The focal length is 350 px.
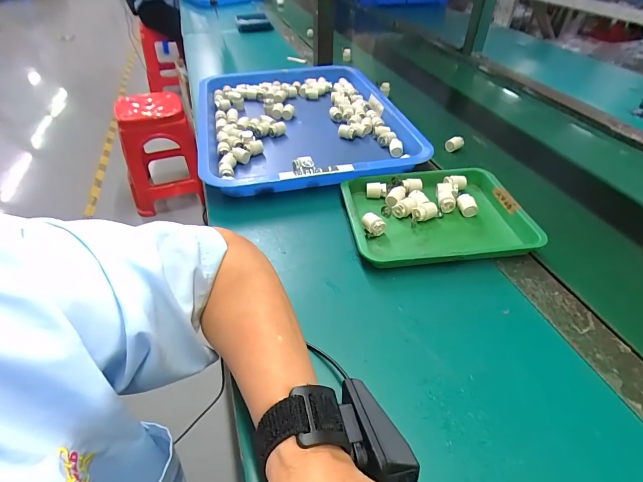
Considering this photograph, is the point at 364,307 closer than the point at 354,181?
Yes

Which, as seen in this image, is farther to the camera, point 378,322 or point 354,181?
point 354,181

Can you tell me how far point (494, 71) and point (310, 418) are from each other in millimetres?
1041

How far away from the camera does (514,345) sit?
12.79 inches

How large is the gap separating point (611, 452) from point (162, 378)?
33.6 centimetres

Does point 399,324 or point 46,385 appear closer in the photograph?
point 46,385

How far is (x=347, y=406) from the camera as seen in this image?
23.0 cm

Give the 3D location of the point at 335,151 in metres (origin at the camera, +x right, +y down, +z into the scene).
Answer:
(0.025, -0.159, 0.614)

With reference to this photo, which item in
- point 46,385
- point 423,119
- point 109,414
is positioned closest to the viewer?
point 46,385

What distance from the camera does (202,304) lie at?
27.1 centimetres

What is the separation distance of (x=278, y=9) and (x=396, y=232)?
1.847 metres

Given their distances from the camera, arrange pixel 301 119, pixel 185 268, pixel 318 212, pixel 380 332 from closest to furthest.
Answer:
1. pixel 185 268
2. pixel 380 332
3. pixel 318 212
4. pixel 301 119

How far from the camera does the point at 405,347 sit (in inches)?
12.65

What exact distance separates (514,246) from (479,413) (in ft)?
0.620

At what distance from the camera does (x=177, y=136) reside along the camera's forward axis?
4.964ft

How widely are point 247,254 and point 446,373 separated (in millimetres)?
201

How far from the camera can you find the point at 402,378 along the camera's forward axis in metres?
0.300

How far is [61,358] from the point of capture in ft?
0.551

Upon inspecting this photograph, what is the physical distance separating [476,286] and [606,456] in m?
0.167

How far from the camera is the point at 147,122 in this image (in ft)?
4.897

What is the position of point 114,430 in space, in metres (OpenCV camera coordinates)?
(-0.127, 0.116, 0.212)

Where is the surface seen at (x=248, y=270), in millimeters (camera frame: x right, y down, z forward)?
(-59, 24, 279)

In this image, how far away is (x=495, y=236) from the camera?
417 mm
